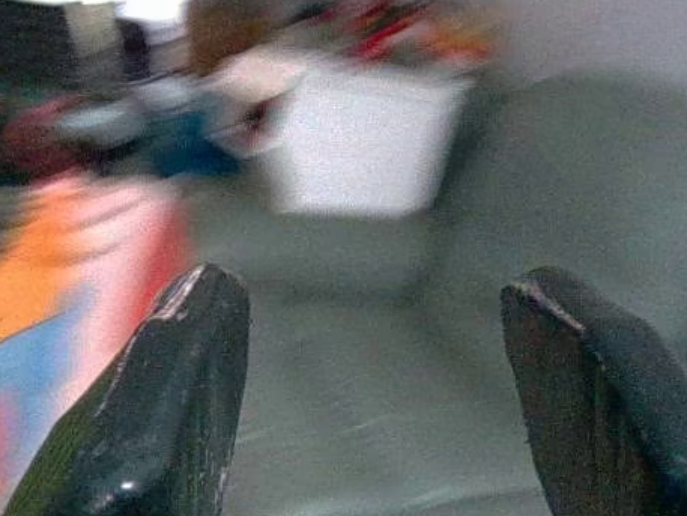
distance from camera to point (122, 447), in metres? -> 0.058
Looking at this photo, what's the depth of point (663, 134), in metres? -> 0.887
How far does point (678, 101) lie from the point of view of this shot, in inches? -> 35.6
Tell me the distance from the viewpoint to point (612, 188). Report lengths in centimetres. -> 90.1
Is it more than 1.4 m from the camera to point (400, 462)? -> Nope
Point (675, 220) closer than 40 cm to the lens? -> Nope
